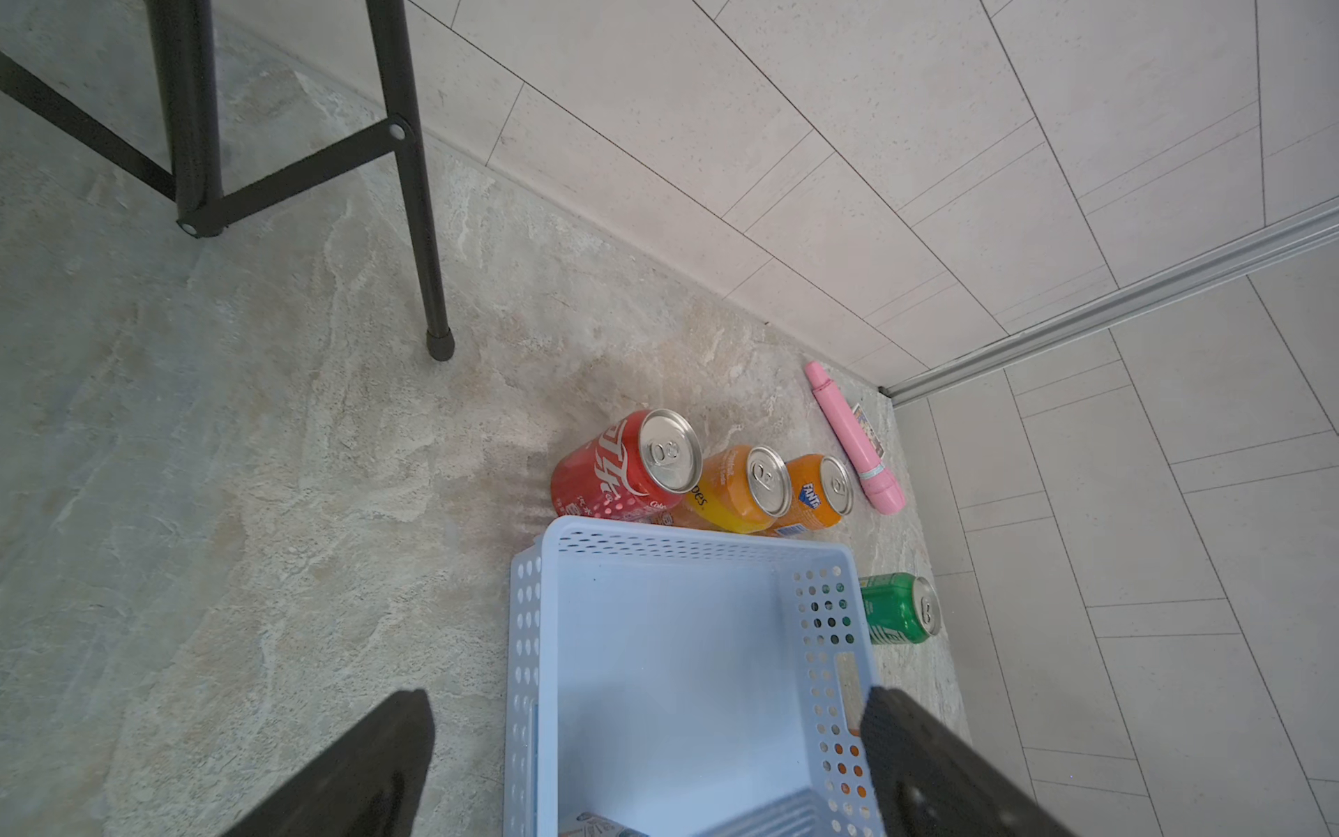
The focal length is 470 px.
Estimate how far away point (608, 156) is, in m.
0.444
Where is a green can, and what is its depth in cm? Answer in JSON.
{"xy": [899, 597], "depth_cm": 44.8}
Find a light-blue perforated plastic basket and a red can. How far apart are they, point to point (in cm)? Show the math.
Light-blue perforated plastic basket: at (690, 664), depth ~ 39.3 cm
Red can: at (630, 475), depth ~ 28.9 cm
Gap across the image ~ 16.3 cm
Depth gap = 39.3 - 28.9 = 10.4 cm
Straight-line distance = sqrt(gap across the image**2 + depth gap**2) = sqrt(16.3**2 + 10.4**2) = 19.3 cm
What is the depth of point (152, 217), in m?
0.258
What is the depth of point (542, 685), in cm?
23.6
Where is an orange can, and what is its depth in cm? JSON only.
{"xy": [820, 478], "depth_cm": 40.2}
